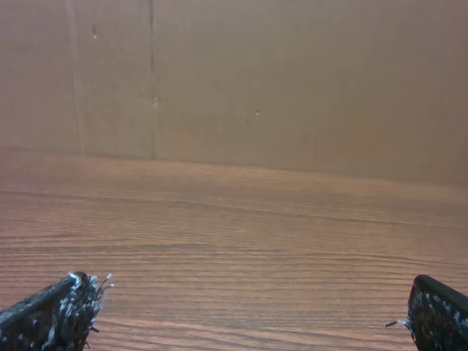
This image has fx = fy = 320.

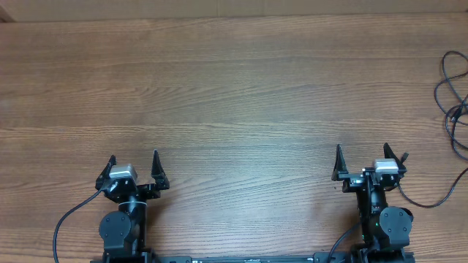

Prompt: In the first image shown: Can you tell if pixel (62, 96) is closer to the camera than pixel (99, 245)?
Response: No.

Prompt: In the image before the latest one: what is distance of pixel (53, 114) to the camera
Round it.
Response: About 62 cm.

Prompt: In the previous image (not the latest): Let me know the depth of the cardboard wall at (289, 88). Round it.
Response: About 58 cm.

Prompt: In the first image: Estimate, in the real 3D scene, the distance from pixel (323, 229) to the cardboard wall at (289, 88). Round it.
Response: About 27 cm.

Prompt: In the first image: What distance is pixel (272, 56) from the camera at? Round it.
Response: About 55 cm.

